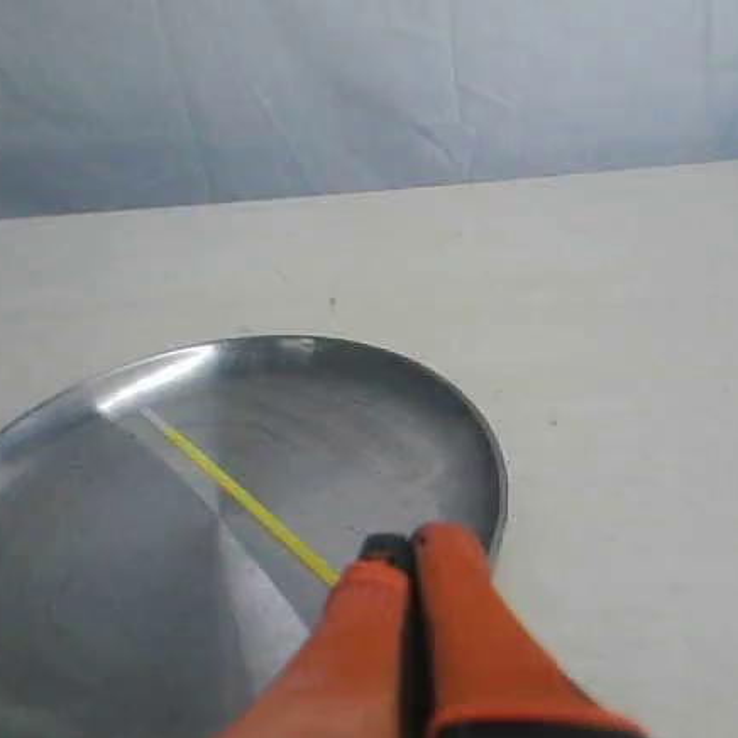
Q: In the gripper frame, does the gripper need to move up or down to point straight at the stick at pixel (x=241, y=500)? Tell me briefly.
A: Go down.
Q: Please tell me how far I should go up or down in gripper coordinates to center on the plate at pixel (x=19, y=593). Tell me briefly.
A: You'd move 5.2 in down.
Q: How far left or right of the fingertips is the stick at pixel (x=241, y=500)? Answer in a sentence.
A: The arm's lateral step to align the jaws with the stick at pixel (x=241, y=500) is 2.9 in left.
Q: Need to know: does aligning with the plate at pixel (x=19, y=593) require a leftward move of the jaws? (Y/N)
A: Y.
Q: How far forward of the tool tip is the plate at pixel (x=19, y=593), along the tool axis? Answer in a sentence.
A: Ignoring sideways offset, the plate at pixel (x=19, y=593) is ahead of the fingertips along the tool axis by 7.7 in.
